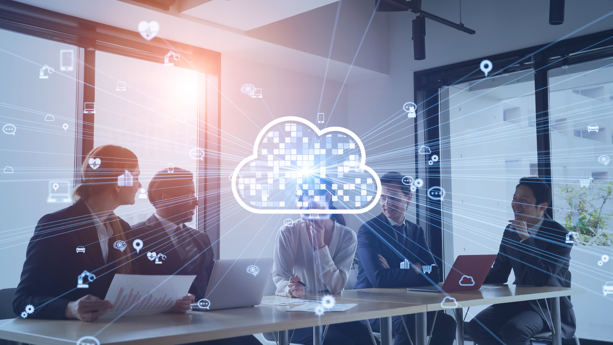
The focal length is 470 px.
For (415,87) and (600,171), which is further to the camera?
(415,87)

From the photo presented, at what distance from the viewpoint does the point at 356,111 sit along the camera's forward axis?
528 centimetres

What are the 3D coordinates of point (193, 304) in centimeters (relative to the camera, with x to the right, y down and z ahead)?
(-56, 65, 231)

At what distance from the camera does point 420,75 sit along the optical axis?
4930mm

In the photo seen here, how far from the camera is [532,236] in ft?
10.6

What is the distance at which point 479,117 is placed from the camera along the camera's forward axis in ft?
15.5

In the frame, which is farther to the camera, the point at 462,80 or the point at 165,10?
the point at 462,80

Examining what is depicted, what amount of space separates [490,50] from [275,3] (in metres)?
2.25

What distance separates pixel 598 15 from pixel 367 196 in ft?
8.77

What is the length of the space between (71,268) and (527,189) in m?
2.94

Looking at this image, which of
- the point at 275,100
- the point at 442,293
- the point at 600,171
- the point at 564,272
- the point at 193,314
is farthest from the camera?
the point at 275,100

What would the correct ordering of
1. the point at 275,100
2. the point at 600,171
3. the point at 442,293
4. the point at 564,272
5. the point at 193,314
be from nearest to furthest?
1. the point at 193,314
2. the point at 442,293
3. the point at 564,272
4. the point at 600,171
5. the point at 275,100

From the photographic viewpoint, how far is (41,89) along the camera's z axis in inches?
127

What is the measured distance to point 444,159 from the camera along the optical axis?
4.86m

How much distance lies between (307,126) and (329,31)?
0.97 metres

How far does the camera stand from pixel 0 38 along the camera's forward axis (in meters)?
3.12

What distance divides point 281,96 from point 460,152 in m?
1.92

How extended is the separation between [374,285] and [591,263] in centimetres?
206

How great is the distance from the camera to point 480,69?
458 centimetres

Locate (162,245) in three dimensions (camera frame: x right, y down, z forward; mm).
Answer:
(-821, 417, 2662)

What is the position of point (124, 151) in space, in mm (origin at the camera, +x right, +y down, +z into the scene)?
(-895, -104, 2299)

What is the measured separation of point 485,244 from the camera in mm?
4594
